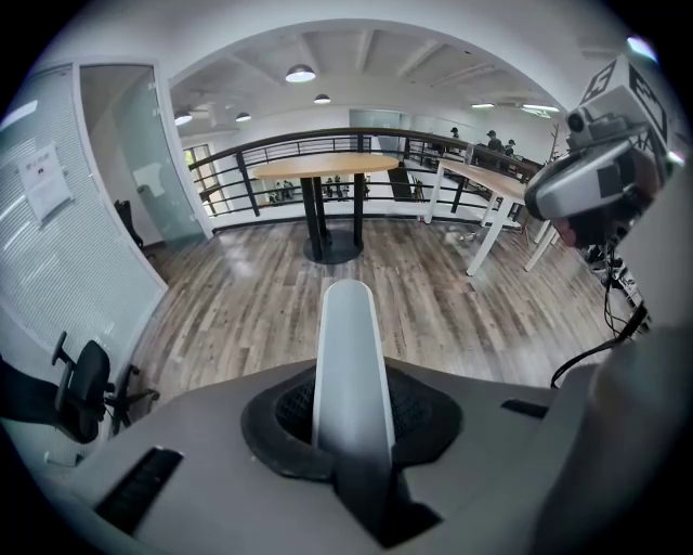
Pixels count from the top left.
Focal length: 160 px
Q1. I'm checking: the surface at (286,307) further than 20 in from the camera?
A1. yes

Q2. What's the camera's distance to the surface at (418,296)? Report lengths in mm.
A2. approx. 1086 mm

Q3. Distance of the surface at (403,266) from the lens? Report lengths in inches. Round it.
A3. approx. 52 in

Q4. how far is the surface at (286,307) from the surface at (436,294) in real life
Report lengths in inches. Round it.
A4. approx. 42 in

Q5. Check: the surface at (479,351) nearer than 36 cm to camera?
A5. no

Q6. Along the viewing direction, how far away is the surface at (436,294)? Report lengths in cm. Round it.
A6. approx. 109 cm

